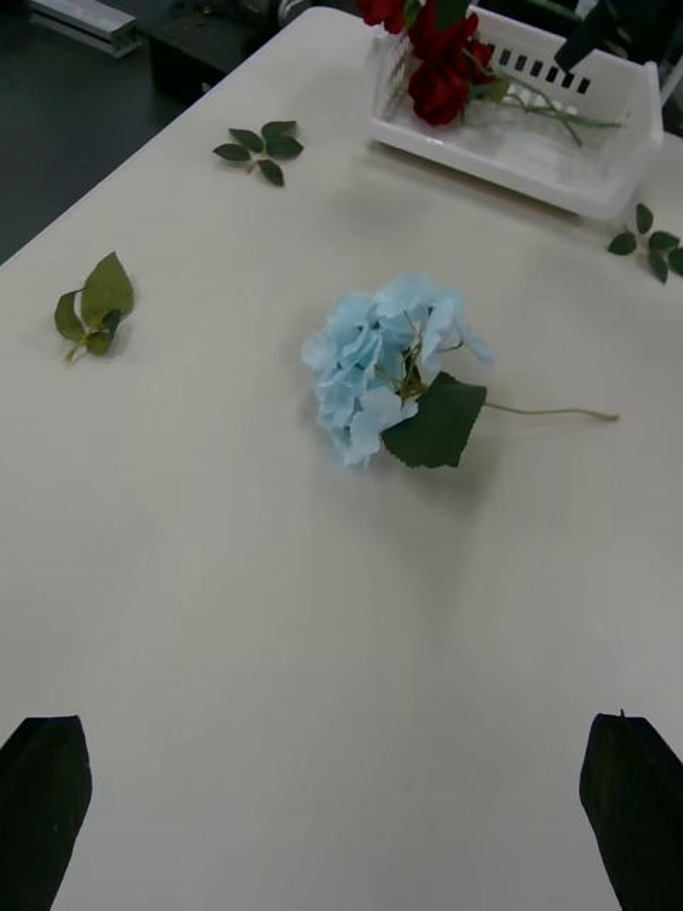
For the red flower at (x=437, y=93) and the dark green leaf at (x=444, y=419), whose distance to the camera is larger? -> The red flower
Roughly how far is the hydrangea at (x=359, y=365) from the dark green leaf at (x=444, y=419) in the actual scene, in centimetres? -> Roughly 8.1 cm
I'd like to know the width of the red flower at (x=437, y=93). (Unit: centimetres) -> Roughly 8.0 cm
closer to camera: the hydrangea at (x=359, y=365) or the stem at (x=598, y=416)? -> The hydrangea
